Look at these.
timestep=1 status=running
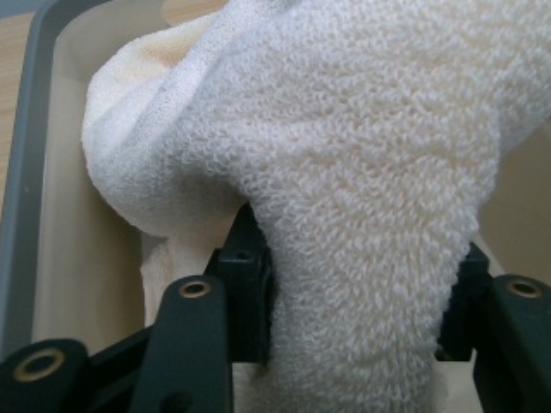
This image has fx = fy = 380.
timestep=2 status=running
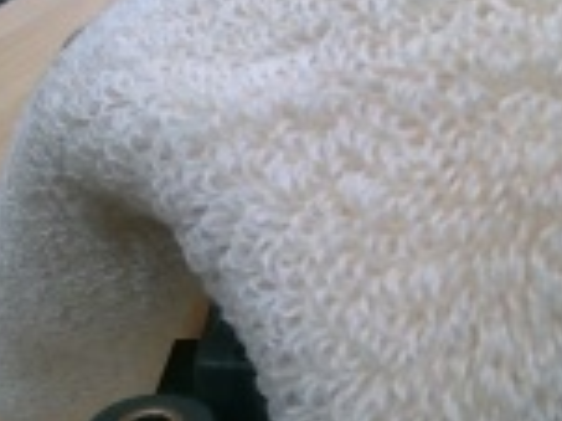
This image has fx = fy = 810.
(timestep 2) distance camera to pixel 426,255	0.075 meters
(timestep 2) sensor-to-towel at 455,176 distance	0.076 meters
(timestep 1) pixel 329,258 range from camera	0.070 meters
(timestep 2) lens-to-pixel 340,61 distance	0.080 meters
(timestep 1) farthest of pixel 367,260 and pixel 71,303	Pixel 71,303
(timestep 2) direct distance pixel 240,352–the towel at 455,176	0.028 meters
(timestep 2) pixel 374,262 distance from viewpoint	0.075 meters
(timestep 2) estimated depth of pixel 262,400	0.079 meters
